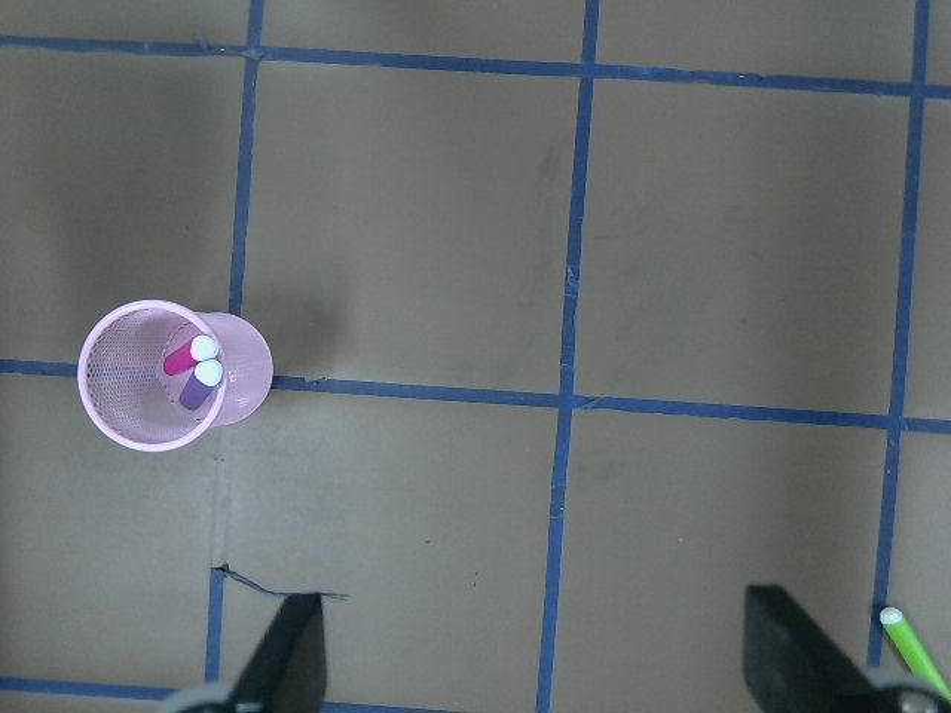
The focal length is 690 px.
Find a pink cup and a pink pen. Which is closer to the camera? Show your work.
Pink cup: pixel (127, 392), depth ≈ 44.6 cm
Pink pen: pixel (202, 348), depth ≈ 38.9 cm
Depths: 38.9 < 44.6
Closer: pink pen
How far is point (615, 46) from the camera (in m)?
0.497
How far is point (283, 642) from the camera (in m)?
0.123
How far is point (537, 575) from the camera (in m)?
0.504
